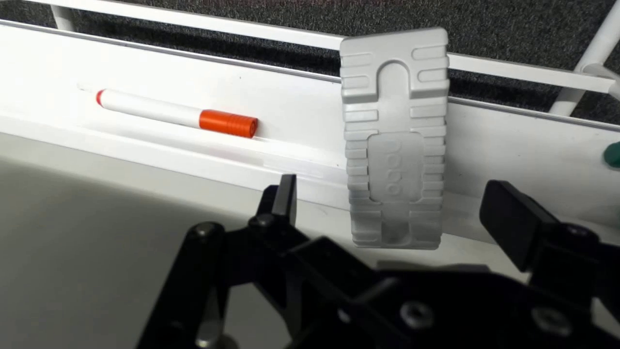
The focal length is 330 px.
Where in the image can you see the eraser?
(394, 146)

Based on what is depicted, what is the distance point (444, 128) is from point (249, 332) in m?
0.392

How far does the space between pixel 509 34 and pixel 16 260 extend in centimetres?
105.6

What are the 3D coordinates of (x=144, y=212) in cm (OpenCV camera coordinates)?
(-30.2, 7.2, 62.5)

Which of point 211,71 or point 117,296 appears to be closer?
point 211,71

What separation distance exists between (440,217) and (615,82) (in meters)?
0.642

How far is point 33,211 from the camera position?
1.986ft

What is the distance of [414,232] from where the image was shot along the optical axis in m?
0.199

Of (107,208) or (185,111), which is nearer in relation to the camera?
(185,111)

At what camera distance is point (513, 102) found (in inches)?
33.10

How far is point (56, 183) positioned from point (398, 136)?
736 millimetres

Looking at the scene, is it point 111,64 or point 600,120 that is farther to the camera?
point 600,120

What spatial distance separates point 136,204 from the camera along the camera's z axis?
637 mm

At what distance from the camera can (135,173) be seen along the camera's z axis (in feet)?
2.292

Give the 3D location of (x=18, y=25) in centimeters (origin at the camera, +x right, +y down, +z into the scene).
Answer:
(-24.1, -12.4, 27.9)

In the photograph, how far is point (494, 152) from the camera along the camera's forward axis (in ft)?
0.771

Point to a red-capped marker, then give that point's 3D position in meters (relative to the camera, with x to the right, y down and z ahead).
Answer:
(177,113), at (-0.103, -0.049, 0.266)

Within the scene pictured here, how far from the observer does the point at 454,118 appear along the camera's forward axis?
0.228m

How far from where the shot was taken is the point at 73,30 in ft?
3.042
